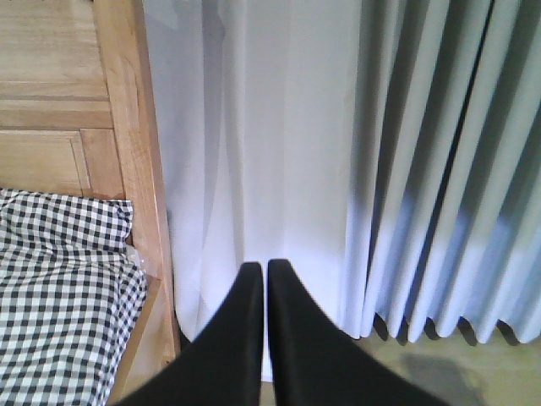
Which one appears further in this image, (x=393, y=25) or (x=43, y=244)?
(x=393, y=25)

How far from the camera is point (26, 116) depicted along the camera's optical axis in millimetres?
758

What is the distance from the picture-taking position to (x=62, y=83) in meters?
0.729

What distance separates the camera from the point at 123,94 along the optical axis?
731 mm

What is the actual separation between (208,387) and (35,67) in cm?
78.8

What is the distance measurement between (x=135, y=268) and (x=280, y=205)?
0.328 m

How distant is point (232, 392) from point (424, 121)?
3.426 ft

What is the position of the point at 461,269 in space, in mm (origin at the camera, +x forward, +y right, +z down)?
(1143, 545, 231)

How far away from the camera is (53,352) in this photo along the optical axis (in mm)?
595

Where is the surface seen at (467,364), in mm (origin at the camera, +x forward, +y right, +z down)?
(1220, 596, 524)

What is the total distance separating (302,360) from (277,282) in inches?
1.29

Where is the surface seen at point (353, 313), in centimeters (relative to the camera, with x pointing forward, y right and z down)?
(120.1, 26.5, 37.0)

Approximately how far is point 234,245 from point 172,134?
0.926 feet

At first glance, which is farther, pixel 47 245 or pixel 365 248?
pixel 365 248

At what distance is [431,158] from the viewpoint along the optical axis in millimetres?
995

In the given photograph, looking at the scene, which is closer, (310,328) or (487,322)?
(310,328)

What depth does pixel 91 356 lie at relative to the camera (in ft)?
1.974

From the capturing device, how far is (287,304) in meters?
0.091

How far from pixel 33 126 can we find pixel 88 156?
106mm

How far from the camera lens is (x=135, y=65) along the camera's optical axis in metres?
0.710

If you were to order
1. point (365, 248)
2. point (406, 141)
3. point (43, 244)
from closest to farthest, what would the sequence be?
point (43, 244), point (406, 141), point (365, 248)

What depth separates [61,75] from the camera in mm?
722

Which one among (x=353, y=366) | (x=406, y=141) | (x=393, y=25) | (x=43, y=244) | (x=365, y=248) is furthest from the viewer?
(x=365, y=248)
